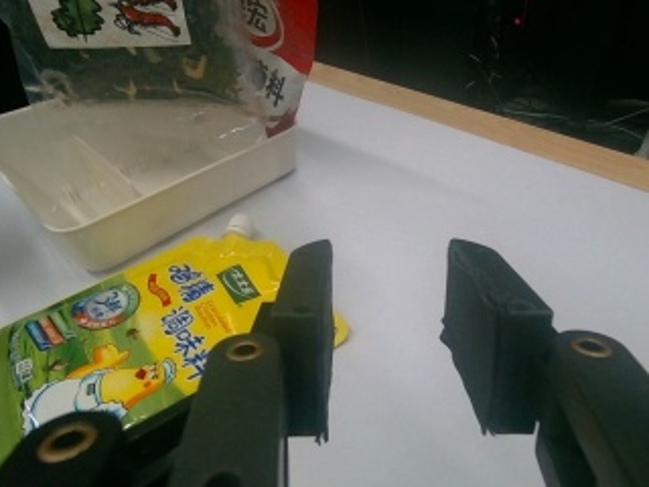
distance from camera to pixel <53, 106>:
0.392 m.
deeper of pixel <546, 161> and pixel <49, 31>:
Pixel <546, 161>.
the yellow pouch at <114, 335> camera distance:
0.286 m.
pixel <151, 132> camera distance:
0.404 m.
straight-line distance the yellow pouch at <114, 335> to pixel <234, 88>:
0.197 m.
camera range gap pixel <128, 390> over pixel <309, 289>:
0.174 m.
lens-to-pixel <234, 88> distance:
0.344 m.
